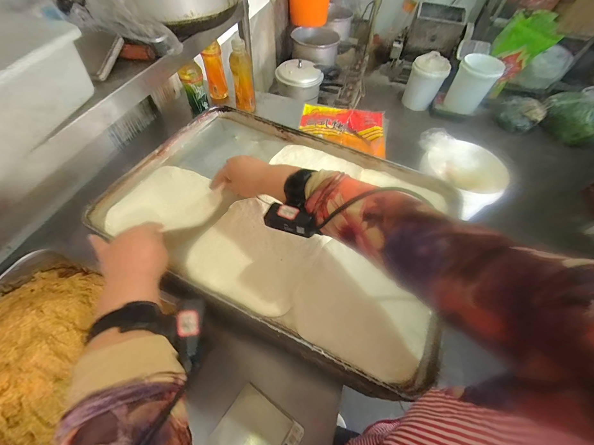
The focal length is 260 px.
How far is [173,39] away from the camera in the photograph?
1.728 ft

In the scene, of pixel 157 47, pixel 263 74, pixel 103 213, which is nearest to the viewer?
pixel 103 213

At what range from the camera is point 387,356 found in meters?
0.361

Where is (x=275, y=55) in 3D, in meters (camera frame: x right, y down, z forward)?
(-0.151, -1.170, 1.790)

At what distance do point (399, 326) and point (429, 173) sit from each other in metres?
0.858

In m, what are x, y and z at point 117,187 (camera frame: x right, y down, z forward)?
(-0.338, -0.066, 0.481)

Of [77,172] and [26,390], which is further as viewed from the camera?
[77,172]

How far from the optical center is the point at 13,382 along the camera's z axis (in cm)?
34.6

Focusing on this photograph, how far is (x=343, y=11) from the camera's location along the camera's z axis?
1.917 metres

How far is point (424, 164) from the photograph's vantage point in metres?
1.034

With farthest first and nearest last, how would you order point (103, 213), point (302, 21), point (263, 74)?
point (302, 21)
point (263, 74)
point (103, 213)

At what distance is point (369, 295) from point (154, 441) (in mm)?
312

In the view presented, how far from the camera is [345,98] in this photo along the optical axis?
200.6 centimetres

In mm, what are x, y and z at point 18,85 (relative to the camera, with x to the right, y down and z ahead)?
(-335, -165, 308)

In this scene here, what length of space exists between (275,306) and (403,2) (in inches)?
109.58

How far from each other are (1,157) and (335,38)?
191.6cm

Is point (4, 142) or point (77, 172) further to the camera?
point (77, 172)

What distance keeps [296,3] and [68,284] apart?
2138 mm

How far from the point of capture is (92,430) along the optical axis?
0.177 metres

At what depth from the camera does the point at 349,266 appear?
0.430 m

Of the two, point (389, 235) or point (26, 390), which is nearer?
point (389, 235)

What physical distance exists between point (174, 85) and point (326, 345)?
108.1 centimetres

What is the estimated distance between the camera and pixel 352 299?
1.326 feet
